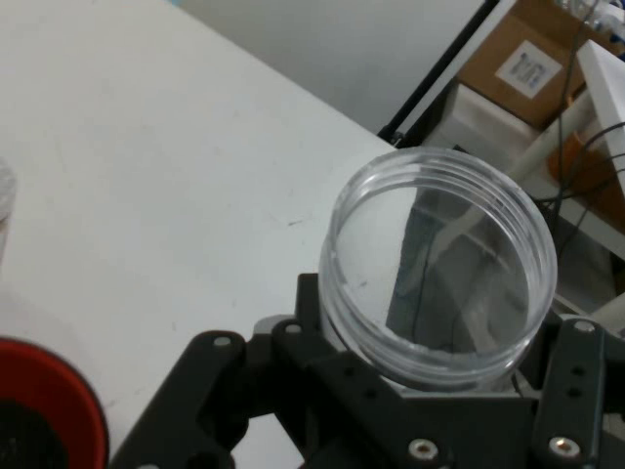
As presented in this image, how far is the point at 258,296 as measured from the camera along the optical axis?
61.6 cm

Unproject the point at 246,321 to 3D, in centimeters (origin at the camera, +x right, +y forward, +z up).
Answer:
(-6.7, 59.1, -8.8)

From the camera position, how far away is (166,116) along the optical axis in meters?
0.709

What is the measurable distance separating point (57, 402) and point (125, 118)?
1.159 feet

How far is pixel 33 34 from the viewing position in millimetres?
685

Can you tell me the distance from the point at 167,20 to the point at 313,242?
1.270 feet

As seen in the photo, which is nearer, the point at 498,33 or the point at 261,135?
the point at 261,135

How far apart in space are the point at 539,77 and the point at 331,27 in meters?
0.488

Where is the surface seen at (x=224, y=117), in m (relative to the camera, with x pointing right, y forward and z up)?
(-0.115, 0.759, 0.149)

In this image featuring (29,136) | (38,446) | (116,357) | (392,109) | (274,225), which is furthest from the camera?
(392,109)

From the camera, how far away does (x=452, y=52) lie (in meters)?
0.935

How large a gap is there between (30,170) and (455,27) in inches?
34.32

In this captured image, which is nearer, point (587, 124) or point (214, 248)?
point (214, 248)

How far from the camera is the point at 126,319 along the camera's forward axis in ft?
1.743

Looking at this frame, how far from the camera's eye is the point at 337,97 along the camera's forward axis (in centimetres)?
132.4

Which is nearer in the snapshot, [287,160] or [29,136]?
[29,136]

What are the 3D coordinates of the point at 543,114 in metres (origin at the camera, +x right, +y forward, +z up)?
(0.536, 1.391, 0.279)

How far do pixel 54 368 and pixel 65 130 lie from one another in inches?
11.79

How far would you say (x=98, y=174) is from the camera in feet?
2.005

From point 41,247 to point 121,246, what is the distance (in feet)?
0.231

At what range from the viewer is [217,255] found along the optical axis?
62.2 cm

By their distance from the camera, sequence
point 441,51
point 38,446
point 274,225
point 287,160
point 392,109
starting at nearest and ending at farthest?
1. point 38,446
2. point 274,225
3. point 287,160
4. point 441,51
5. point 392,109

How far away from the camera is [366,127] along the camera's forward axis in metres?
1.363
